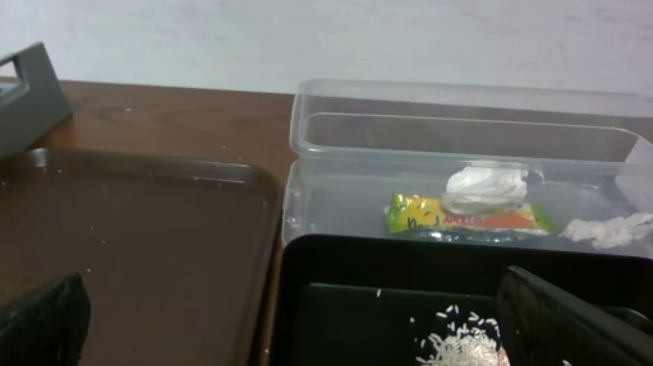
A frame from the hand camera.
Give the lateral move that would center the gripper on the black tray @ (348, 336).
Right by 42 mm.
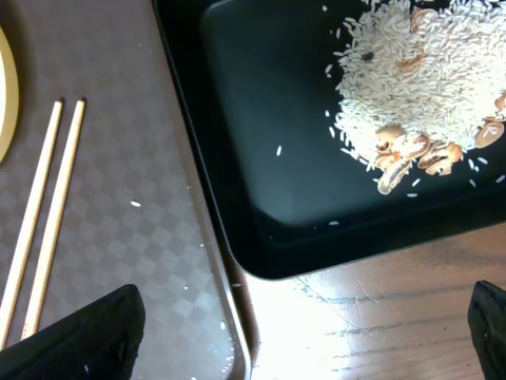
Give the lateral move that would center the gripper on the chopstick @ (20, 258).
Left by 208 mm.
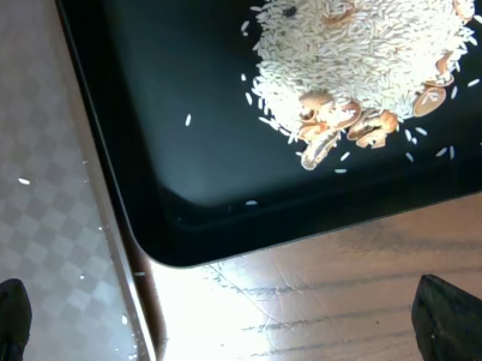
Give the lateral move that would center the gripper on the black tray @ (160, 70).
Left by 32 mm.
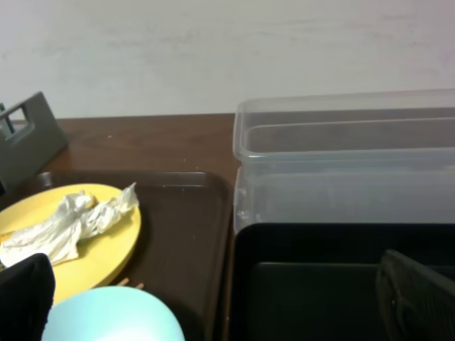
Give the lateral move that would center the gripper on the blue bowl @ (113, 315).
Left by 71 mm.
